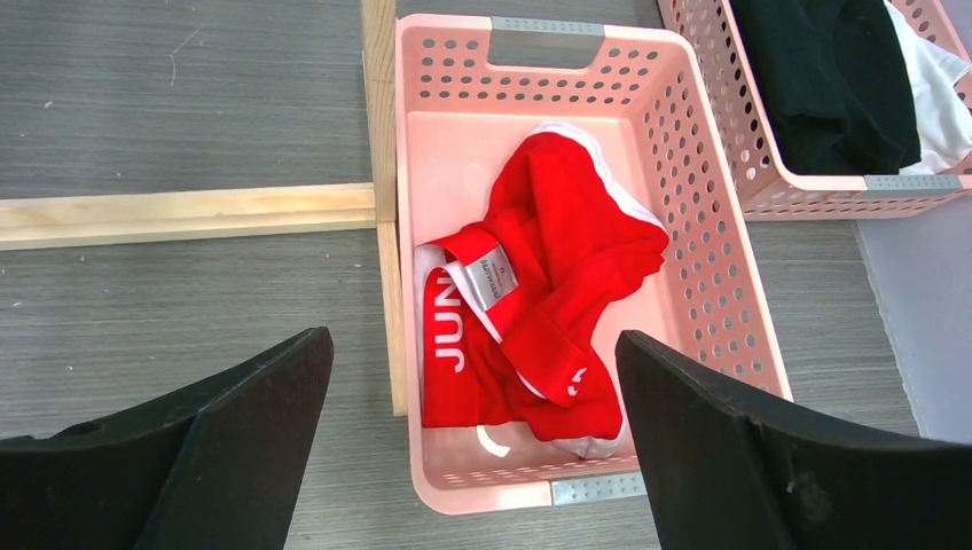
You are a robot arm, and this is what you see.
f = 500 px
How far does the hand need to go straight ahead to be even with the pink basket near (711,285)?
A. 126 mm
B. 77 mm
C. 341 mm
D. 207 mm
A

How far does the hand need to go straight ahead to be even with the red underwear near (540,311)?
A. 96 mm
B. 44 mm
A

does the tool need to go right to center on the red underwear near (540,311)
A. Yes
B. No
A

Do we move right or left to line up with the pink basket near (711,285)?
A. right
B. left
A

